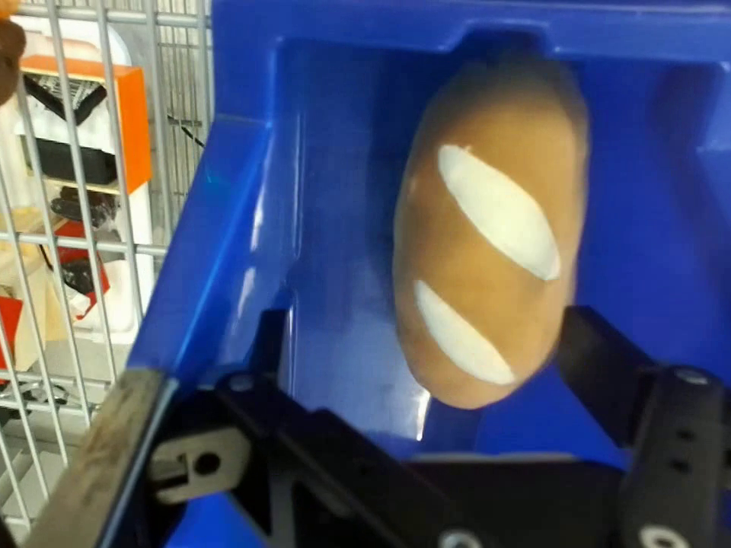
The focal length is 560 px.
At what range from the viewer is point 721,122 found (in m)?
0.152

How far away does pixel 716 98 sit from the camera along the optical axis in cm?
15.0

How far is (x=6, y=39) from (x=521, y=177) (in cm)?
20.2

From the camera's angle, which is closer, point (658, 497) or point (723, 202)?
point (658, 497)

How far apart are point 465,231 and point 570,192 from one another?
29 mm

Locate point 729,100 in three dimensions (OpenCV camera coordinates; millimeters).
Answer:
(92, -44, 149)

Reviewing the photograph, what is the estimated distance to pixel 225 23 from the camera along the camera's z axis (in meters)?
0.152

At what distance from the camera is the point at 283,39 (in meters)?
0.155

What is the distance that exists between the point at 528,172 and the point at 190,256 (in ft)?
0.290

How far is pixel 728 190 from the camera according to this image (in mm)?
150

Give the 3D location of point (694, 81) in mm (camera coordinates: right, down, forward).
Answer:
(87, -51, 154)

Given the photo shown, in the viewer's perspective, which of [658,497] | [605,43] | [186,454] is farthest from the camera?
[605,43]

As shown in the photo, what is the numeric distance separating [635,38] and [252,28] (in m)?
0.098

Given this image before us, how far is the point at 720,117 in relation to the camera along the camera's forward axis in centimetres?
15.2

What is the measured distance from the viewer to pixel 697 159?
0.156 meters

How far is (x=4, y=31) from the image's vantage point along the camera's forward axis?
20.8 centimetres

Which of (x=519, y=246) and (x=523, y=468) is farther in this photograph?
(x=519, y=246)
